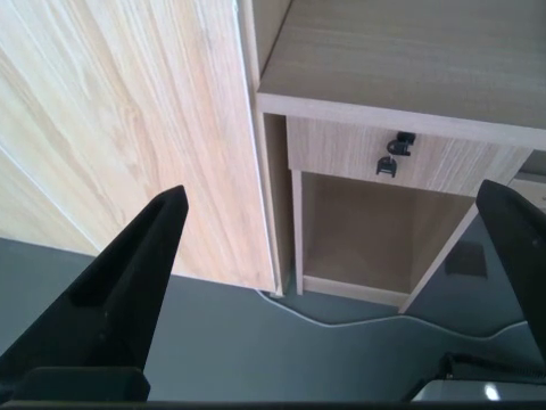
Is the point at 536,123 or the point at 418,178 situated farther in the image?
the point at 418,178

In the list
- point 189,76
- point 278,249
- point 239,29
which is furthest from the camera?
point 278,249

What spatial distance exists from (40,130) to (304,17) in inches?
16.96

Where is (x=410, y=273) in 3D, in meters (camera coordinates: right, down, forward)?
(0.343, 0.174, 0.923)

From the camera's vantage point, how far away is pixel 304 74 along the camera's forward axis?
17.40 inches

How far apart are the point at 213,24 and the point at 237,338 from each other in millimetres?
804

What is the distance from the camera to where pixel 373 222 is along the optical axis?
100.4 centimetres

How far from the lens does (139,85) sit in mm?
469

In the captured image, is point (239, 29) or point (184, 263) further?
point (184, 263)

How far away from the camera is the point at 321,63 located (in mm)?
452

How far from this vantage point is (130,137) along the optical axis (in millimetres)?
559

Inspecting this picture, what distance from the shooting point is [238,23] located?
37.1cm

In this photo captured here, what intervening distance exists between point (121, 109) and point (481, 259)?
1027 millimetres

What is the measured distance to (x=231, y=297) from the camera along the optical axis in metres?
1.054

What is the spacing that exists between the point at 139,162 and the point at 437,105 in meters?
0.445

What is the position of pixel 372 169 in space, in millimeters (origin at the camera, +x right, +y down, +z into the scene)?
(136, -48, 509)

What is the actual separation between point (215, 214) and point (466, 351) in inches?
28.72

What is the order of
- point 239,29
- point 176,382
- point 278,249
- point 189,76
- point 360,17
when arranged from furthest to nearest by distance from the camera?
point 176,382 > point 278,249 > point 360,17 > point 189,76 > point 239,29

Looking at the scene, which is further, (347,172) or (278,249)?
(278,249)

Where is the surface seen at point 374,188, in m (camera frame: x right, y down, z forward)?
(0.289, -0.045, 1.059)

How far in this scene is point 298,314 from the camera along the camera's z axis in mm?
1011

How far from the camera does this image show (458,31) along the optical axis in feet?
1.575

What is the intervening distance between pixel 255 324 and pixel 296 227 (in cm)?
39.4
